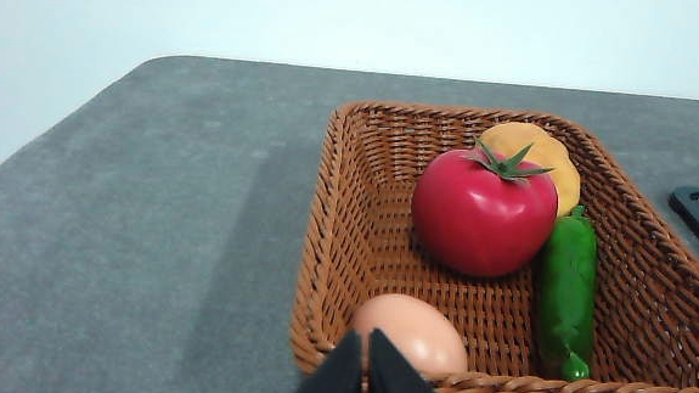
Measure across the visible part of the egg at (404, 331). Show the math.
Actual size ≈ 4.9 cm
Edges: (352, 325), (461, 339)
Apparent size = √((461 − 352)² + (339 − 325)²) = 110 px
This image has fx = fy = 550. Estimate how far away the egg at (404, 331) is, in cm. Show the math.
Depth = focal length × actual size ÷ apparent size = 550 × 4.9 ÷ 110 = 24.5 cm
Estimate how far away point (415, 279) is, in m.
0.333
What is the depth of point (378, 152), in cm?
43.2
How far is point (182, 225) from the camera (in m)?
0.381
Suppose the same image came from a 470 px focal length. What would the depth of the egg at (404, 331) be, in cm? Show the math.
Depth = focal length × actual size ÷ apparent size = 470 × 4.9 ÷ 110 = 20.9 cm
